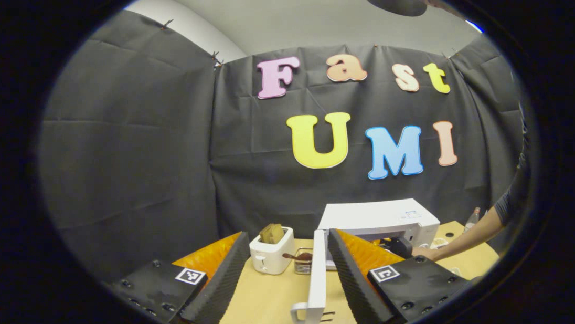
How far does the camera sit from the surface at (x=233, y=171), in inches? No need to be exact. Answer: 36 in
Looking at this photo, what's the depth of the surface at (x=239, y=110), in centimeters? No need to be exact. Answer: 93 cm
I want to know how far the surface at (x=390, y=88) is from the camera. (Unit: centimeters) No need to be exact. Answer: 78 cm
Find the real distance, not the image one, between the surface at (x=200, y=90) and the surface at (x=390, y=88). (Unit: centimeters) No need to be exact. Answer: 115 cm
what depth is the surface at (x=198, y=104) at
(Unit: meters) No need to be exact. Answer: 0.82 m
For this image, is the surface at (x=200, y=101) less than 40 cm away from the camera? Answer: No
